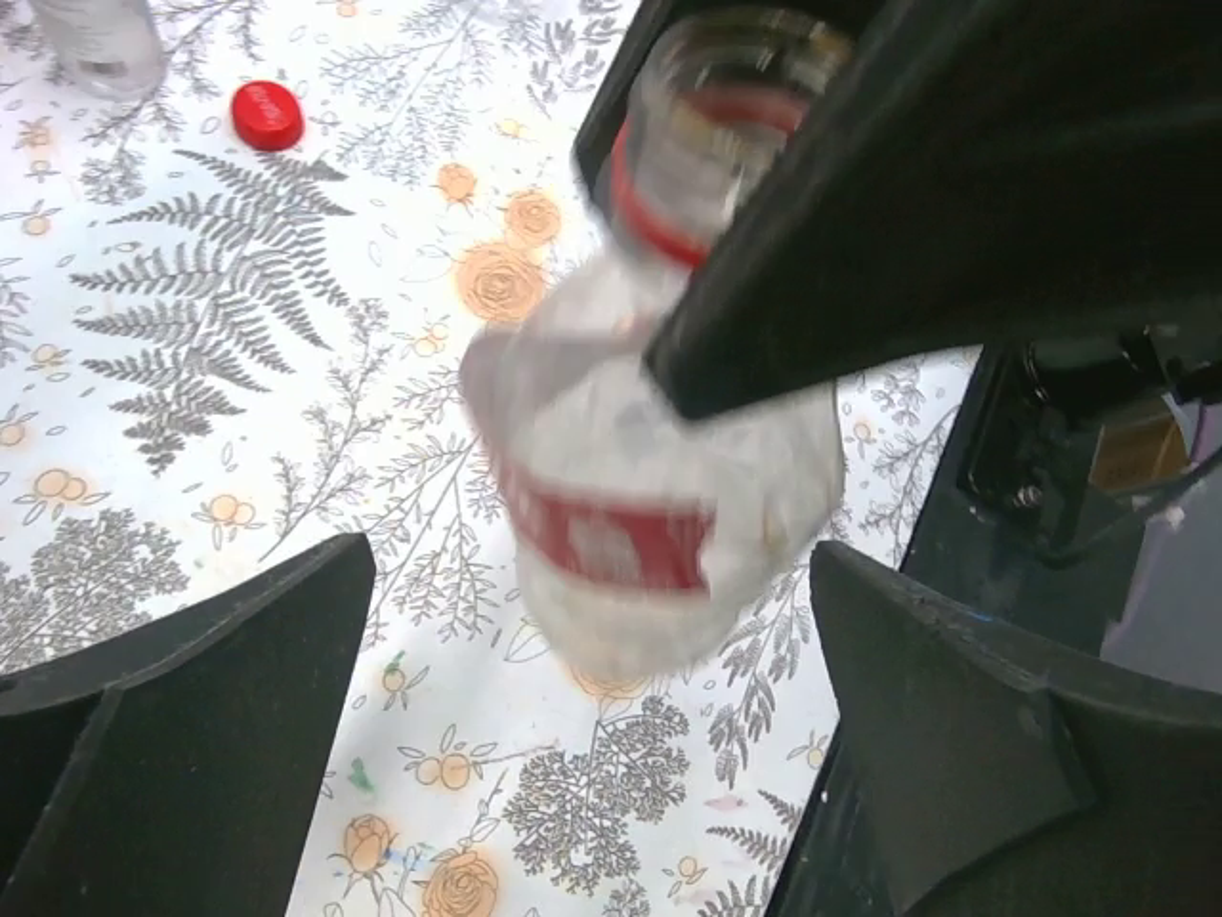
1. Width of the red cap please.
about 2.9 cm
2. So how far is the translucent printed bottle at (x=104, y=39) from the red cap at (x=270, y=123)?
about 6.3 cm
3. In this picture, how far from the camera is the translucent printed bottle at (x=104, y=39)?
about 29.0 cm
